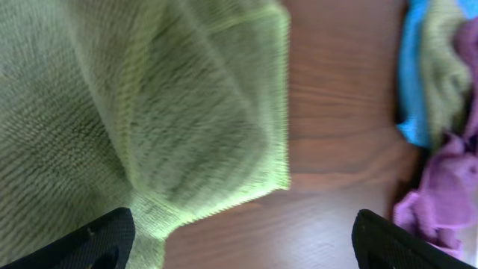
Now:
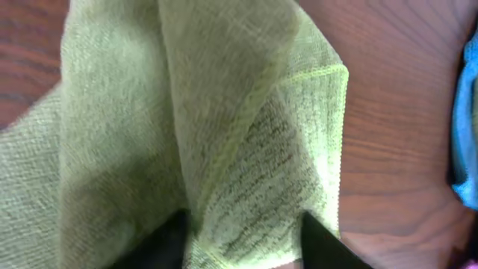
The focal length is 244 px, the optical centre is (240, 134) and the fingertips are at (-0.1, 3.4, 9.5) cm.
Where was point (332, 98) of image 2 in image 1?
[273, 43]
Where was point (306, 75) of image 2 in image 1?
[239, 19]
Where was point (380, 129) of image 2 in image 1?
[326, 75]
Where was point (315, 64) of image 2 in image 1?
[247, 7]
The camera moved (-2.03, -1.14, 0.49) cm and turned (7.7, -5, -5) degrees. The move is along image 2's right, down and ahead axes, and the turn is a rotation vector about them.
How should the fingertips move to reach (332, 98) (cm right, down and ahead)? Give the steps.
Match in image 1: (273, 43)
Lens distortion: small
Without the rotation = (273, 43) rotated by (-7.7, 5, 5) degrees = (300, 82)
Shift in x = 300 - 332 = -32 px
Pixels from centre = 300 - 240 = 60 px
Depth = (focal length * move right - pixels from centre * move ahead) / shift = (244 * (-2.03) - 60 * 0.49) / (-32) = (-495.32 - 29.4) / (-32) = -524.72 / (-32) = 16.4 cm
Right of the camera = (x - centre x) * depth / focal length = (332 - 240) * 16.4 / 244 = 6.2 cm
Down from the camera = (y - centre y) * depth / focal length = (98 - 134) * 16.4 / 244 = -2.4 cm
Offset = (right, down, depth) - fingertips = (6.2, -2.4, 16.4) - (-0.1, 3.4, 9.5) = (6.3, -5.8, 6.9) cm
Is that point where the fingertips would close? no
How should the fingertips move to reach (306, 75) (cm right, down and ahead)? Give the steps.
Match in image 1: (239, 19)
Lens distortion: small
Without the rotation = (239, 19) rotated by (-7.7, 5, 5) degrees = (268, 58)
Shift in x = 268 - 306 = -38 px
Pixels from centre = 268 - 240 = 28 px
Depth = (focal length * move right - pixels from centre * move ahead) / shift = (244 * (-2.03) - 28 * 0.49) / (-38) = (-495.32 - 13.72) / (-38) = -509.04 / (-38) = 13.4 cm
Right of the camera = (x - centre x) * depth / focal length = (306 - 240) * 13.4 / 244 = 3.6 cm
Down from the camera = (y - centre y) * depth / focal length = (75 - 134) * 13.4 / 244 = -3.2 cm
Offset = (right, down, depth) - fingertips = (3.6, -3.2, 13.4) - (-0.1, 3.4, 9.5) = (3.7, -6.6, 3.9) cm
Is that point where the fingertips would close? no
